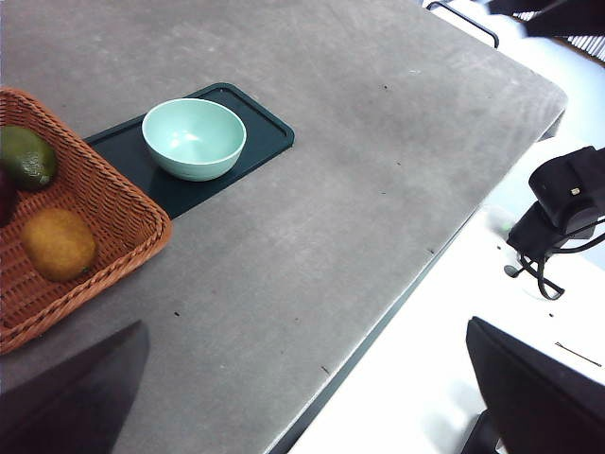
Q: Can you confirm the basket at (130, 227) lies to the right of the end effector?
(A) Yes (B) No
A: (B)
Q: The gripper must shift which way to line up with the green fruit at (28, 160), left or right?
(A) right (B) left
A: (B)
Q: From the tips of the fingers, how far forward along the approach axis is the basket?
(A) 63.0 centimeters (B) 31.0 centimeters
A: (B)
Q: What's the approach distance from the fingertips to the green fruit at (28, 160)?
(A) 55.1 centimeters (B) 33.1 centimeters
A: (B)
